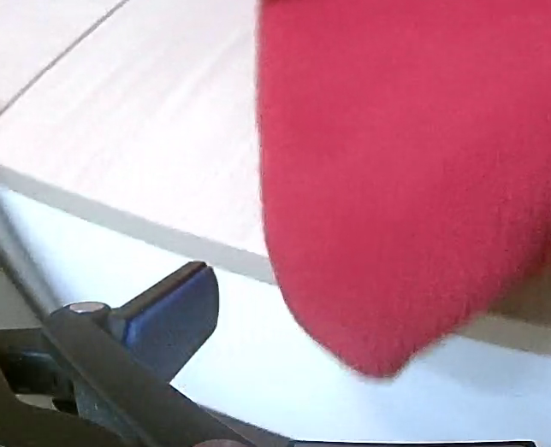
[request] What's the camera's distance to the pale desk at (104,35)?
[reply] about 29.4 centimetres
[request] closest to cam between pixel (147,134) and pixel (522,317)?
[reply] pixel (522,317)
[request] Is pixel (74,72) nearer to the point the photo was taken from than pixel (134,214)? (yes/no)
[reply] no
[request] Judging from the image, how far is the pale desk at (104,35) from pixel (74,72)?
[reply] about 3.0 centimetres
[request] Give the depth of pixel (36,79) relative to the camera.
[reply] about 28.0 centimetres
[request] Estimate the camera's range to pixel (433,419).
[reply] about 24.6 centimetres
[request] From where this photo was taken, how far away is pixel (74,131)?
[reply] about 24.8 centimetres
